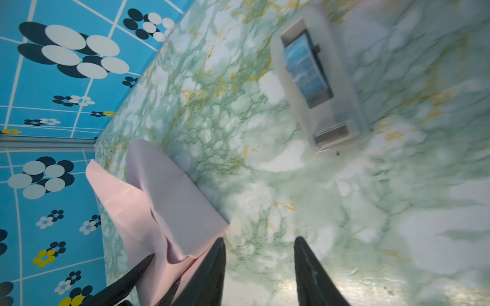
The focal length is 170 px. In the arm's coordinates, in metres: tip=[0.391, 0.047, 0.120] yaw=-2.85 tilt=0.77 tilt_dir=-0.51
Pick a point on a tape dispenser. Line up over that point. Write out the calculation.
Tape dispenser: pixel (318, 79)
Where the gripper would land: (314, 203)
Offset right in the picture ≈ 0.021 m
Offset up in the picture ≈ 0.102 m
Picture right, in the arm's axes = (cos(yaw), sin(yaw)) = (cos(-2.85), sin(-2.85)) = (-0.958, -0.287)
Picture up, in the arm's axes = (-sin(yaw), cos(yaw)) = (0.287, -0.958)
Move = offset right · picture right + offset up · picture up = 0.021 · (-0.958, -0.287) + 0.102 · (0.287, -0.958) = (0.009, -0.104) m
Target = tip + move = (0.391, 0.047) + (0.009, -0.104) = (0.400, -0.057) m
Length of the move = √(0.009² + (-0.104)²) = 0.104 m
Lined up to begin with (within 0.02 m)? 0.104 ≥ 0.02, so no
